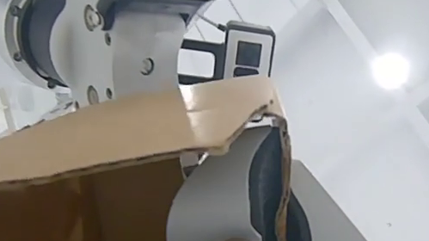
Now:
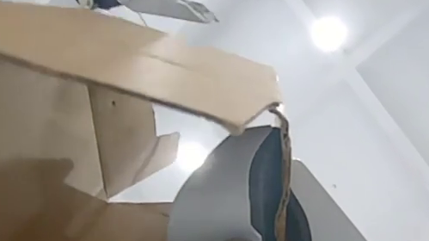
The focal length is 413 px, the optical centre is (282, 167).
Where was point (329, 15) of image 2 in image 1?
[392, 52]
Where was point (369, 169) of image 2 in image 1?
[427, 210]
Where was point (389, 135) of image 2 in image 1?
out of view
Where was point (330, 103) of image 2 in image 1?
[390, 140]
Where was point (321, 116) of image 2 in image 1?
[380, 153]
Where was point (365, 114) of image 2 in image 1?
[426, 154]
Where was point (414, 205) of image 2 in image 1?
out of view
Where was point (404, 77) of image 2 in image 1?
out of view
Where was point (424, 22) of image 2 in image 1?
out of view
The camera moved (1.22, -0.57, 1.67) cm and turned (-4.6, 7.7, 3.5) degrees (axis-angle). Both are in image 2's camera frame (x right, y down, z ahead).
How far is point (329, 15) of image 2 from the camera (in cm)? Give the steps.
Match in image 1: (392, 52)
Lens distortion: small
With the camera's turn undone = (392, 52) rotated by (4.6, -7.7, -3.5) degrees = (328, 14)
Shift in x = 328 - 329 = -1 px, too small to triangulate
Estimated depth ≈ 778.0 cm
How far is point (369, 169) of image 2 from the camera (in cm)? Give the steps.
Match in image 1: (427, 210)
Lens distortion: small
With the camera's turn undone = (427, 210) rotated by (4.6, -7.7, -3.5) degrees = (368, 169)
Shift in x = 368 - 369 = -1 px, too small to triangulate
Estimated depth ≈ 791.8 cm
